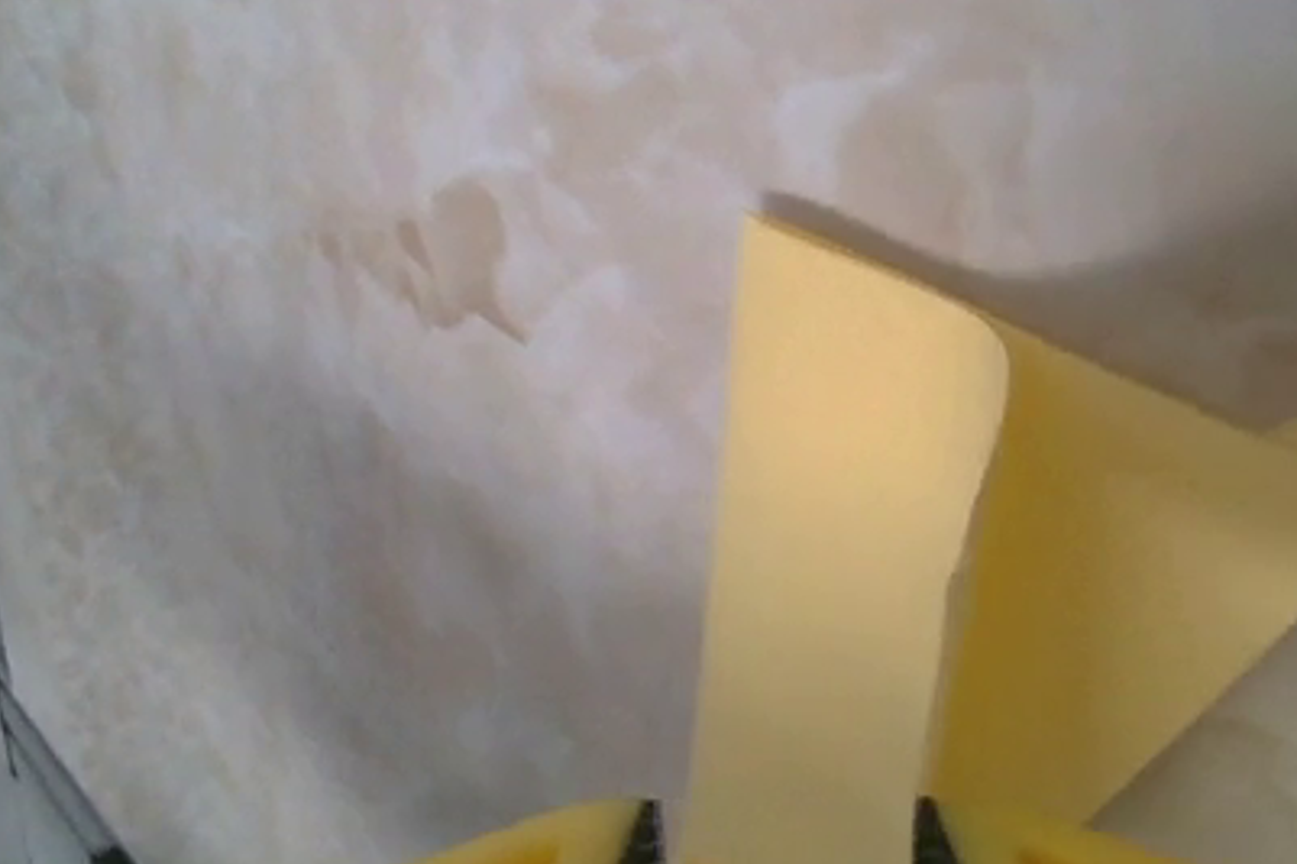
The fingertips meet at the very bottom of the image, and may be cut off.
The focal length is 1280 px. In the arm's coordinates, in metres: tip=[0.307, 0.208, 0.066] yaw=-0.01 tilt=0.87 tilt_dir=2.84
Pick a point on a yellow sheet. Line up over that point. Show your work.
Yellow sheet: at (1117, 545)
Where the gripper would land: (1174, 654)
Offset right in the picture ≈ -0.007 m
Offset up in the picture ≈ 0.010 m
Picture right, in the arm's axes = (cos(yaw), sin(yaw)) = (cos(-0.01), sin(-0.01)) = (1.000, -0.010)
Picture up, in the arm's axes = (-sin(yaw), cos(yaw)) = (0.010, 1.000)
Move = offset right × picture right + offset up × picture up = -0.007 × (1.000, -0.010) + 0.010 × (0.010, 1.000) = (-0.007, 0.010) m
Target = tip + move = (0.307, 0.208) + (-0.007, 0.010) = (0.300, 0.218) m
Distance to move = √((-0.007)² + 0.010²) = 0.012 m
Already lined up (within 0.02 m)? 0.012 < 0.02, so yes
